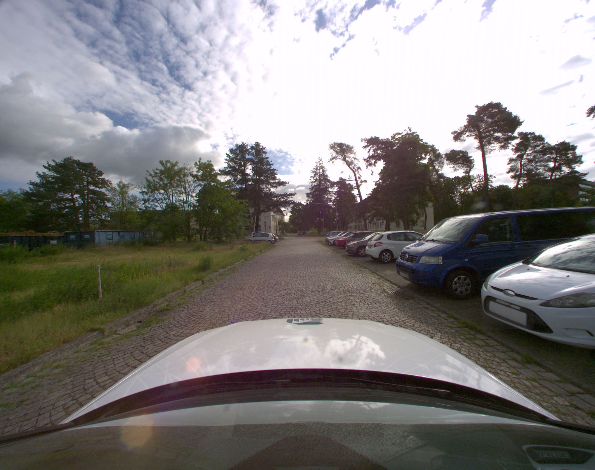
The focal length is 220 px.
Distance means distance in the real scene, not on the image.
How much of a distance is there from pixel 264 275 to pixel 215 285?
169 centimetres

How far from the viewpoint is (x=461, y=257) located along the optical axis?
495cm

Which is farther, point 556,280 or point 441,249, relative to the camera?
point 441,249

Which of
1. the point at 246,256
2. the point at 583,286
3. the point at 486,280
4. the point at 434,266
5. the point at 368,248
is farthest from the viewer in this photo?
the point at 246,256

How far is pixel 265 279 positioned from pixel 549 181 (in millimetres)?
66551

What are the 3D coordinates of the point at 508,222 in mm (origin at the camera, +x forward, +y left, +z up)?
(5149, -4779, 251)

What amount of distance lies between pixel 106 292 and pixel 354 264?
8.81 meters

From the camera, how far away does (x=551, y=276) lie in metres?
3.10

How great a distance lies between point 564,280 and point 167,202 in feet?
96.0

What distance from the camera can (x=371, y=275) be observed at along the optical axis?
25.5 feet

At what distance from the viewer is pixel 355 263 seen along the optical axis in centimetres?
1076

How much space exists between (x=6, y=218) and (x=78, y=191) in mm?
19542

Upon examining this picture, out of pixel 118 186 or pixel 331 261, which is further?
pixel 118 186

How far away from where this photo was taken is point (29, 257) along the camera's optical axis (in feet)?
39.9

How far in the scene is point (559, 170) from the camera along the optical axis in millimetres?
41572

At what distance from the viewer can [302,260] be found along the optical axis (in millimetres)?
11452

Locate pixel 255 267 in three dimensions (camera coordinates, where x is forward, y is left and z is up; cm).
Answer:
(1008, 210, -149)

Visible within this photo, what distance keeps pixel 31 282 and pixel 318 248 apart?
16.9 m

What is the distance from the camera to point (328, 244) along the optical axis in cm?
2529

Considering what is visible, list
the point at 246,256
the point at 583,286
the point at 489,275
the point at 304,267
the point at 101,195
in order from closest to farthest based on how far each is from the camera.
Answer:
the point at 583,286, the point at 489,275, the point at 304,267, the point at 246,256, the point at 101,195

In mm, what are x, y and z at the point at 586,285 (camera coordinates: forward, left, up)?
(2725, -3488, -625)

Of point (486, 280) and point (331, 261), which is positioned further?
point (331, 261)

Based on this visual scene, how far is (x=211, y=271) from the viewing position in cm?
851
